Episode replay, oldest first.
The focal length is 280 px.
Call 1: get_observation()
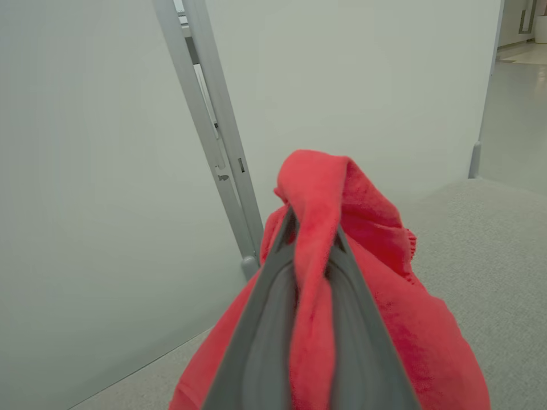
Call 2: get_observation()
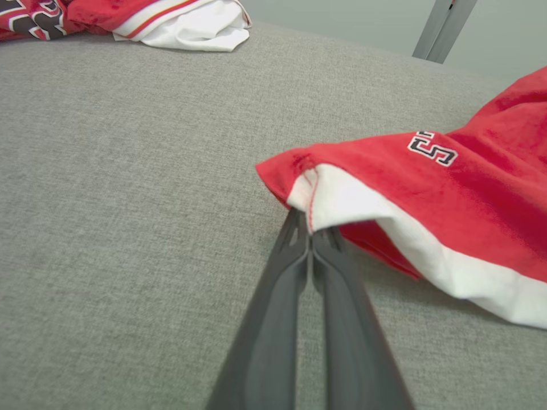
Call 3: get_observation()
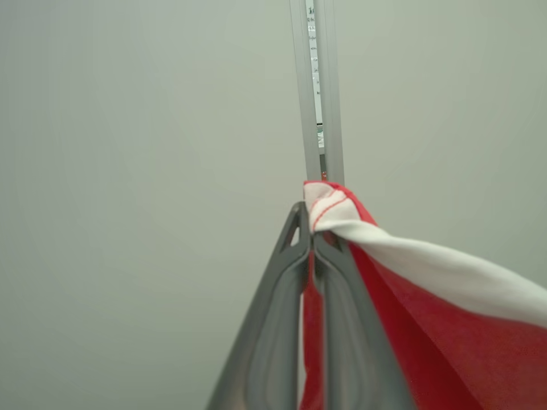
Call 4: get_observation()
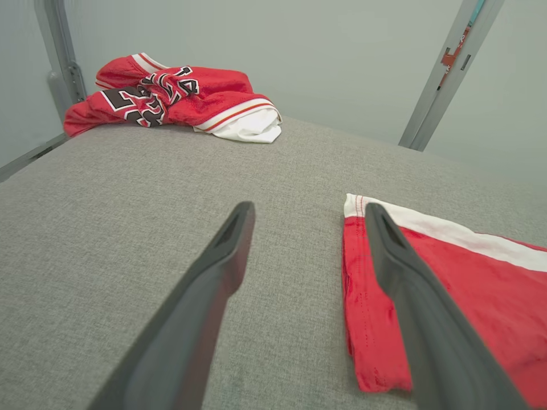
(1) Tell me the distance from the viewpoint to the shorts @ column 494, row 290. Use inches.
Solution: 8.4
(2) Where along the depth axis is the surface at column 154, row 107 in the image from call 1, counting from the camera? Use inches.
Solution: 20.2
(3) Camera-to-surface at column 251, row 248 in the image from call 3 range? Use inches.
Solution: 22.8
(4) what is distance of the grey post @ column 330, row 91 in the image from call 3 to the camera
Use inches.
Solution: 21.3
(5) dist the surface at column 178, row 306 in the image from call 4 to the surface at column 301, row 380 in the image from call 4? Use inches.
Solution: 5.8
